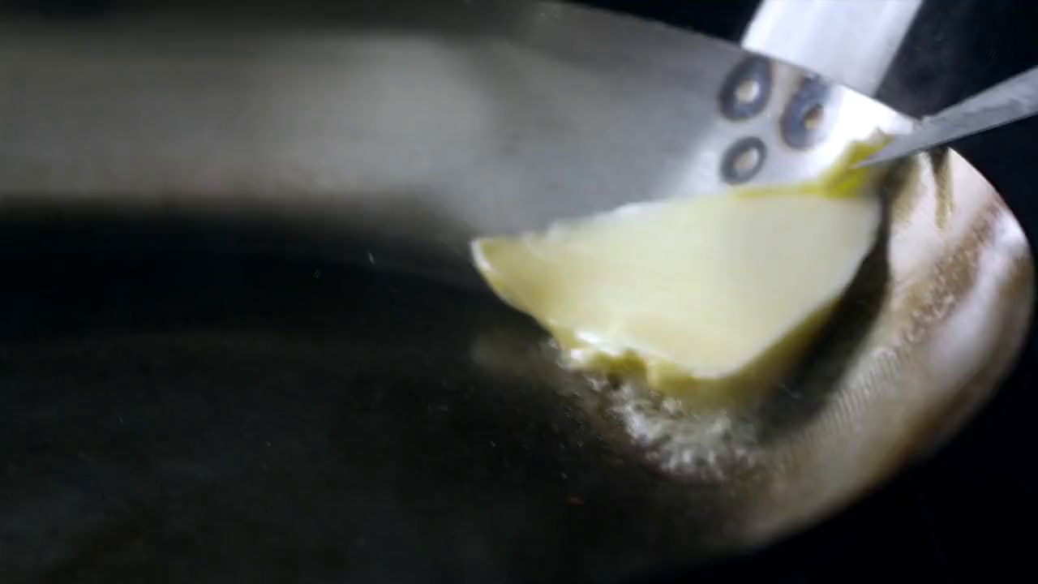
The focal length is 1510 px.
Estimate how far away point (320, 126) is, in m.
0.304
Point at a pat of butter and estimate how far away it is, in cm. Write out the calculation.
Location: (693, 283)
Endpoints: (507, 302), (868, 251)
Apparent size = √((868 - 507)² + (302 - 251)²) = 365 px
Physical size ≈ 6.3 cm
Depth = focal length · physical size / apparent size = 1510 · 6.3 / 365 = 26.1 cm
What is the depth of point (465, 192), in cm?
30.0
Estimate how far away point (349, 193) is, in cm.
30.2
